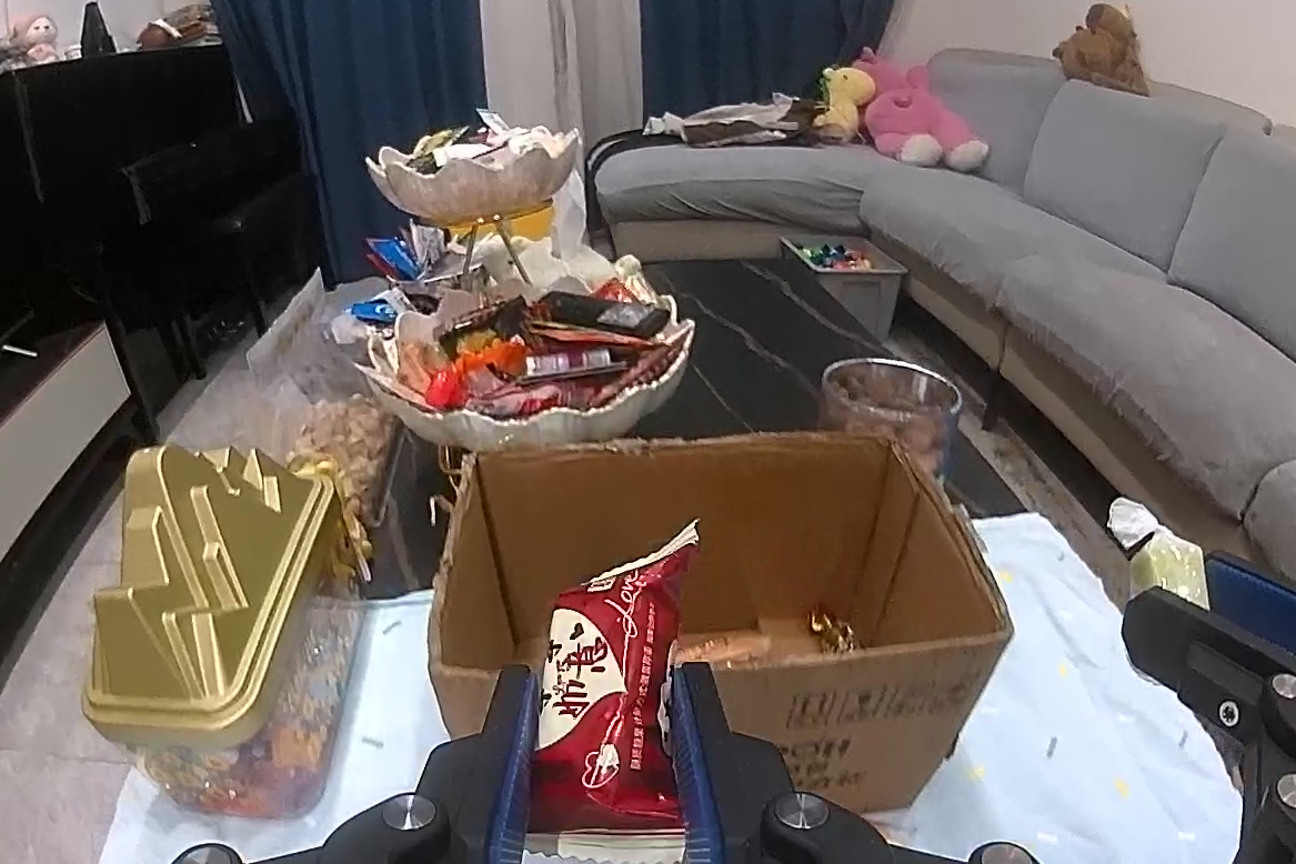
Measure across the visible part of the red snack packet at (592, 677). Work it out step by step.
Real span ≈ 2.2 cm
Edges: (539, 675), (670, 682)
Span in the image = sqrt((670 - 539)^2 + (682 - 675)^2) = 131 px
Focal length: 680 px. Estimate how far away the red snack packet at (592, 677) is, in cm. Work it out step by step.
Depth = focal length * real span / span in the image = 680 * 2.2 / 131 = 11.4 cm
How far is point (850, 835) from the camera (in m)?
0.072
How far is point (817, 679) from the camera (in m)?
0.240
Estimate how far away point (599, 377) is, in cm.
52.6
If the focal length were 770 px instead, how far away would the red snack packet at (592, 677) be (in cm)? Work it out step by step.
Depth = focal length * real span / span in the image = 770 * 2.2 / 131 = 12.9 cm
